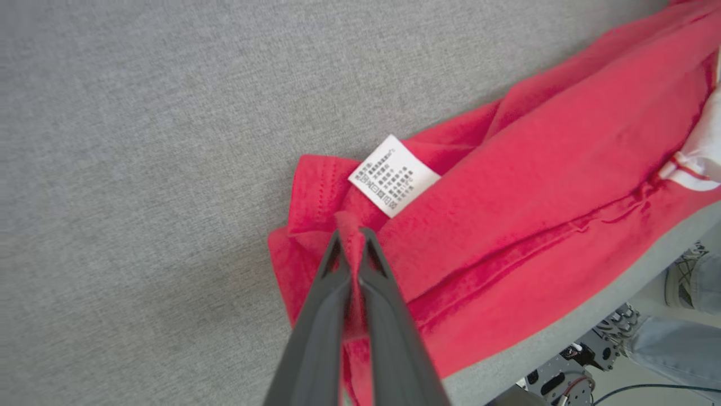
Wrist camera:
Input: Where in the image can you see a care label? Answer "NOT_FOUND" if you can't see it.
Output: [393, 175]
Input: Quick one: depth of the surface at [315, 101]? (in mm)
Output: 141mm.
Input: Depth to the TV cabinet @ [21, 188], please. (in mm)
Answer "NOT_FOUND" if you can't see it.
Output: NOT_FOUND
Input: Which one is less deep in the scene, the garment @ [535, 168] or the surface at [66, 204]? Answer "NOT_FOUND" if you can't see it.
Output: The surface at [66, 204].
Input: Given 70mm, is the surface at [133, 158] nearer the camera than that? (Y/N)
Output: N
